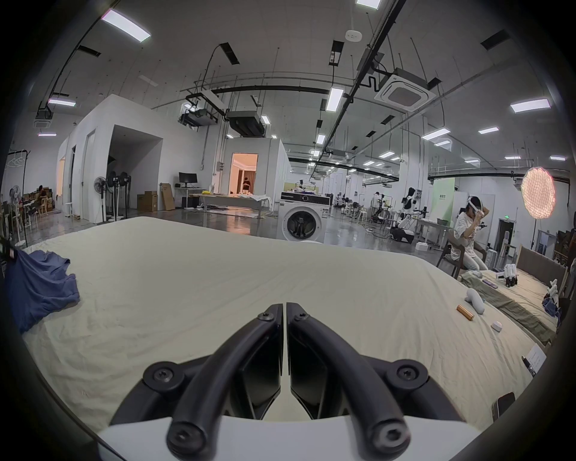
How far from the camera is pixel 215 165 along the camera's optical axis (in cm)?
603.2

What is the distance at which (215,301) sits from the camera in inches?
13.43

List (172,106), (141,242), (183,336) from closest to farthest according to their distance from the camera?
(183,336)
(141,242)
(172,106)

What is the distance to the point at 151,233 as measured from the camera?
0.693 metres

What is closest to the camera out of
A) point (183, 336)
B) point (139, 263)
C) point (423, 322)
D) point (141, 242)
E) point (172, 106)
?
point (183, 336)

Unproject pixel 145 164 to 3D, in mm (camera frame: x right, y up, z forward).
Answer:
(-4703, 2182, 4032)

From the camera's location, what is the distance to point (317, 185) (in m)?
7.764

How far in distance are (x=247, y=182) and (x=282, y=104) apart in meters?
4.091

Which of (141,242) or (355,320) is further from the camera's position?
(141,242)

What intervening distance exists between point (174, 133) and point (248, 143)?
304.9 centimetres

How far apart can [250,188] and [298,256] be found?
7238 millimetres

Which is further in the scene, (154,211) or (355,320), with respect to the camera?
(154,211)

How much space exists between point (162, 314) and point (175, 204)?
20.489 ft

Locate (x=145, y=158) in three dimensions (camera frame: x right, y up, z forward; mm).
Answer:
(-4691, 2394, 3990)

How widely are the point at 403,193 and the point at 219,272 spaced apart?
291.49 inches

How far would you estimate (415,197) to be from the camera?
3.896 meters

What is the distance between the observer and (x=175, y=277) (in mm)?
398

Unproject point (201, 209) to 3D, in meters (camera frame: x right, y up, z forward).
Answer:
(-3.061, 0.749, 5.473)

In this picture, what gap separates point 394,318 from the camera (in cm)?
32.4

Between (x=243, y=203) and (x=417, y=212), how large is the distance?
4605 mm

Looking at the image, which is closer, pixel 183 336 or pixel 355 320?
pixel 183 336

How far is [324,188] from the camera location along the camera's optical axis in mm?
7680

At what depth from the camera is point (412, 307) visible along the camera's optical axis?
1.199 feet
